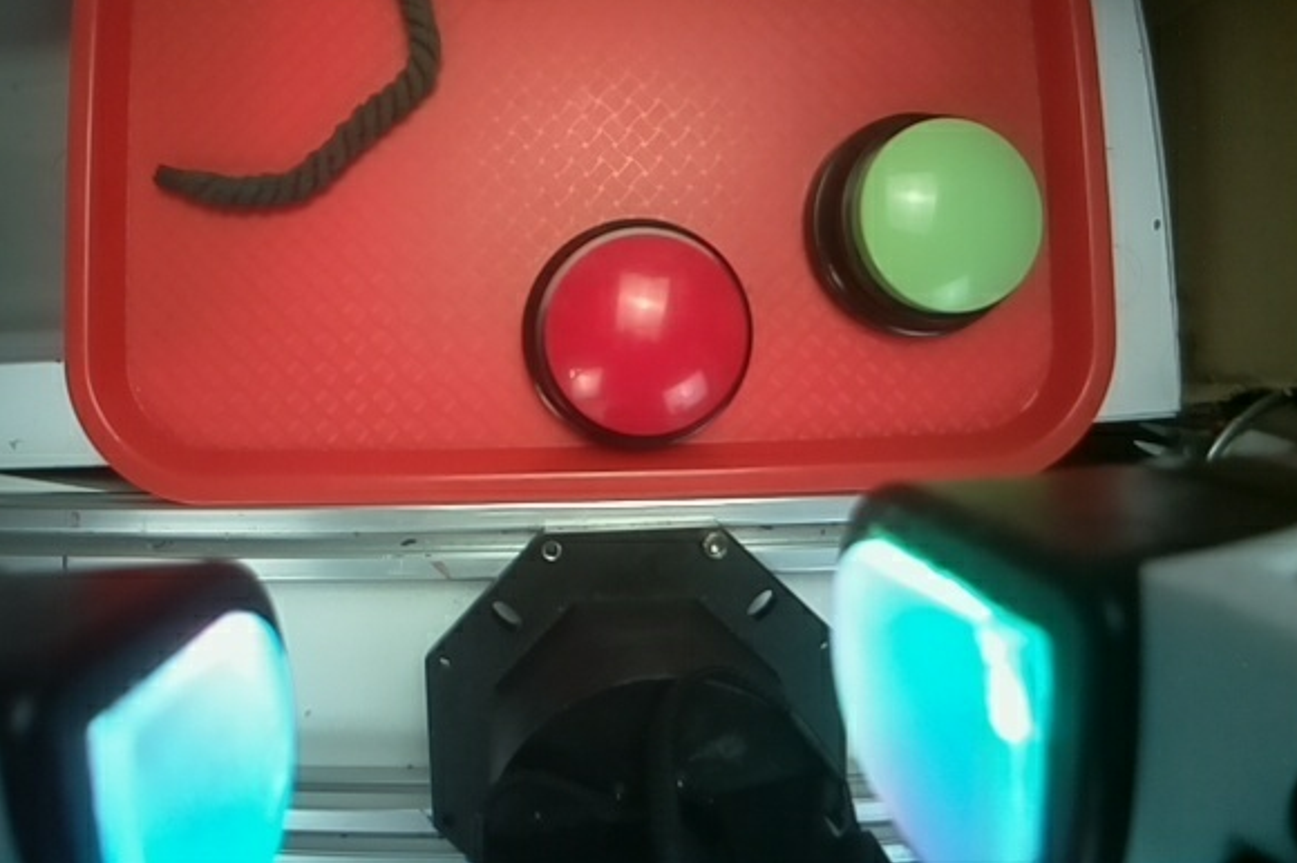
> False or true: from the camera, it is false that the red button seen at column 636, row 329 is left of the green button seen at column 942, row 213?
false
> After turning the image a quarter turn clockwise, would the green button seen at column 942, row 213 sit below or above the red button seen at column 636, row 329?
below
